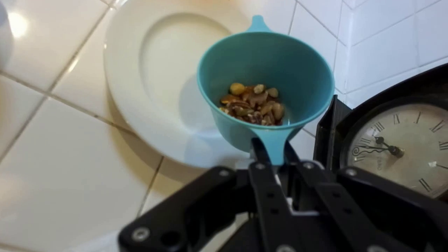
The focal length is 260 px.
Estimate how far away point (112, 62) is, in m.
0.233
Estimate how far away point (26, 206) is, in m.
0.194
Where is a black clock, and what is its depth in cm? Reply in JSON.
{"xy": [402, 151], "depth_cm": 28.5}
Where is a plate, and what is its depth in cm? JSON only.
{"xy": [168, 52], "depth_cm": 28.1}
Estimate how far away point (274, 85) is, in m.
0.231
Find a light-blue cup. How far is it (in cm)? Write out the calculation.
Position in the image: (276, 59)
Edges: (221, 134), (299, 40)
Apparent size = sqrt((299 - 221)^2 + (134 - 40)^2) = 122 px
Real size: about 9.4 cm
Depth = focal length * real size / apparent size = 260 * 9.4 / 122 = 20.0 cm
